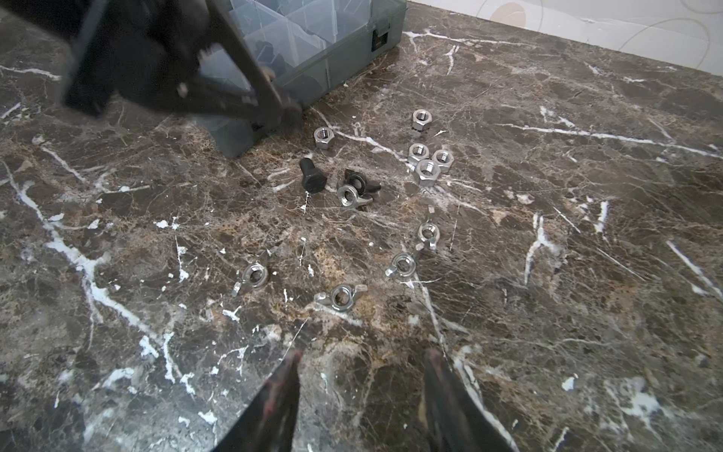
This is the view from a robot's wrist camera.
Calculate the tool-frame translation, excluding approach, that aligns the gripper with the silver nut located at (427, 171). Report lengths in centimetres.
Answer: right 6.8 centimeters, up 1.6 centimeters
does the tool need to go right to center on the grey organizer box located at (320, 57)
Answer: no
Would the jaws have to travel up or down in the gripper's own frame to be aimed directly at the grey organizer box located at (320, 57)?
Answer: up
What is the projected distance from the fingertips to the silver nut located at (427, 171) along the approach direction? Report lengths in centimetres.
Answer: 19.5 centimeters
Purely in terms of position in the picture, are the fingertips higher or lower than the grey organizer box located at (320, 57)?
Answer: lower
